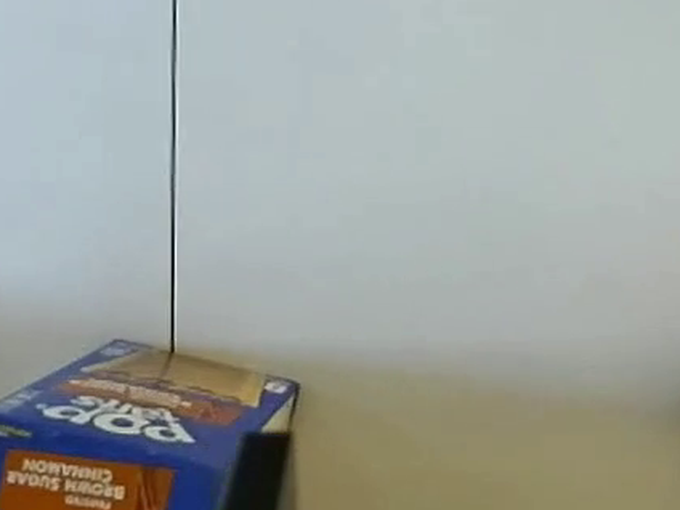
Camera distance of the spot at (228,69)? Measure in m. Estimated at 0.528 m.
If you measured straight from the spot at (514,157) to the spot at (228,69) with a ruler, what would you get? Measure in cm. I get 13.2 cm.
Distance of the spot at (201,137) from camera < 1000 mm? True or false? True.
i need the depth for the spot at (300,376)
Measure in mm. It's roughly 540 mm from the lens.
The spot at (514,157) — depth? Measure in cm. The camera is 51.1 cm from the spot at (514,157).
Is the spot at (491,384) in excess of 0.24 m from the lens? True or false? True.
